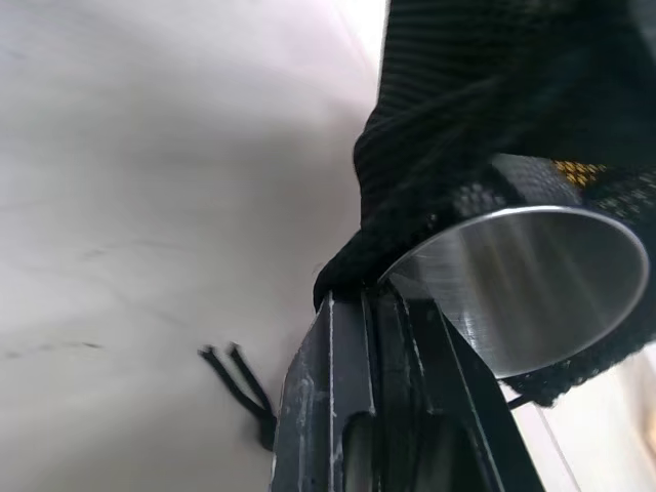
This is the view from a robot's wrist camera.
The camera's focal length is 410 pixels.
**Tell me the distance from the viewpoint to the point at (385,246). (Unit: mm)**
The camera is 78 mm from the point at (385,246).

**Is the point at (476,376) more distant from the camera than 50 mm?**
yes

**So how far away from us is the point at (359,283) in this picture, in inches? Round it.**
I'd estimate 3 in.

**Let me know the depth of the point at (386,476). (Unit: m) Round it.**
0.06 m or so.

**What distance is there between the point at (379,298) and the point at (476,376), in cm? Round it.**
Just about 2 cm.

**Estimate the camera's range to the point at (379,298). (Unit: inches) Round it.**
3 in.

